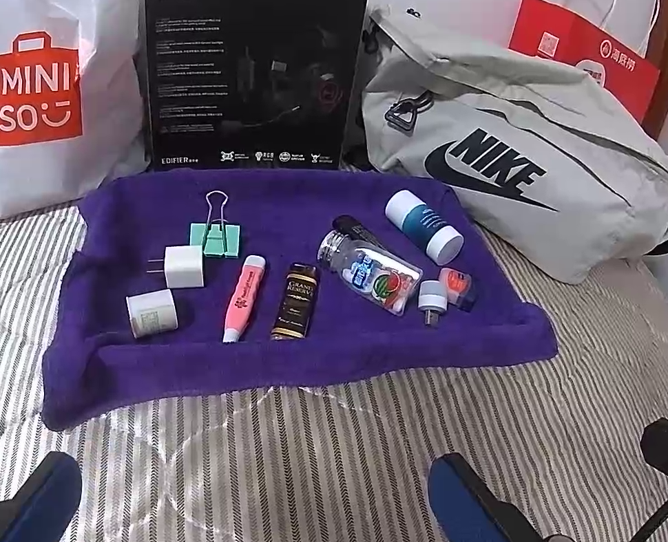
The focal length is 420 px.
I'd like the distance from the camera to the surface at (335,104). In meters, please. Around 0.424 m.
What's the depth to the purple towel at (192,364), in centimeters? It's roughly 23.0 cm from the lens.
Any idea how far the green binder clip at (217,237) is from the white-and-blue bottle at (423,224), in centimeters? Roughly 17.9 cm in a straight line.
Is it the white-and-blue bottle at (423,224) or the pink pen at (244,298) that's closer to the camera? Should be the pink pen.
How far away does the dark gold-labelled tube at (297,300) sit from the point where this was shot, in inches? I'd estimate 11.8 in.
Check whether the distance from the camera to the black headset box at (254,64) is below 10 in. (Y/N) N
